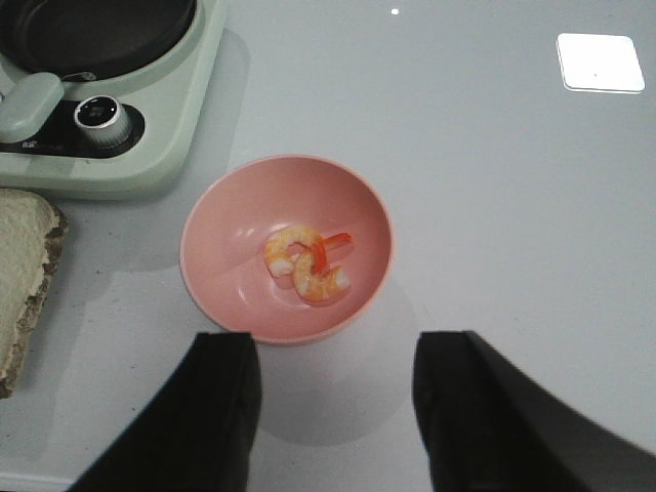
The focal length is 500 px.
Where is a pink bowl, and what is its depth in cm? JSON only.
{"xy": [272, 194], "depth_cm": 36.5}
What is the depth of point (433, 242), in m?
0.380
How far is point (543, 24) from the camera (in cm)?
50.0
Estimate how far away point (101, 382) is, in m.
0.333
